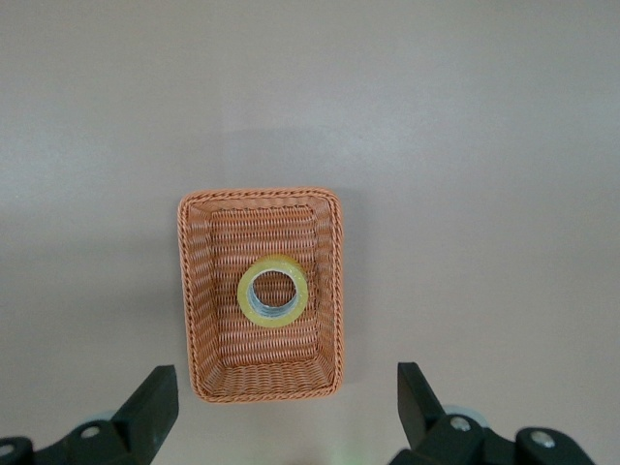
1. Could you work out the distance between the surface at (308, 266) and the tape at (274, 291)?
7.1 cm
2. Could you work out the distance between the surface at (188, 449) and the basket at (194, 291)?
31.6 cm
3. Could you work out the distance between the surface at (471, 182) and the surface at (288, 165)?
30.4 cm
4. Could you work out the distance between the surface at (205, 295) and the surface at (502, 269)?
50.6 cm
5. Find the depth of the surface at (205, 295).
61.2 cm
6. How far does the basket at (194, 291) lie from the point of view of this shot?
58.1 cm
